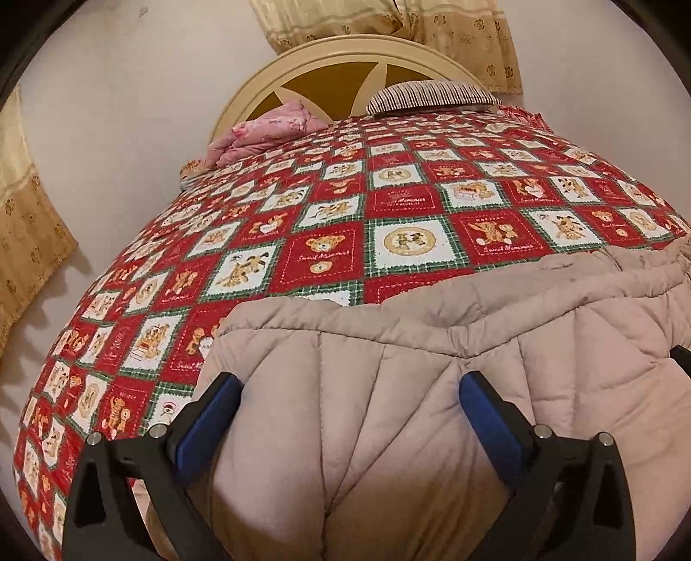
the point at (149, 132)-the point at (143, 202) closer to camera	the point at (149, 132)
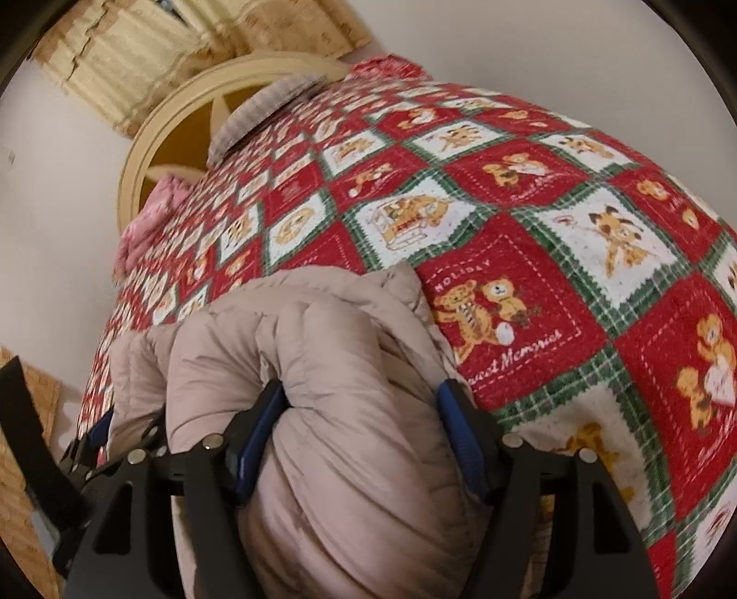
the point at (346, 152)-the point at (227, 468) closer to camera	the point at (227, 468)
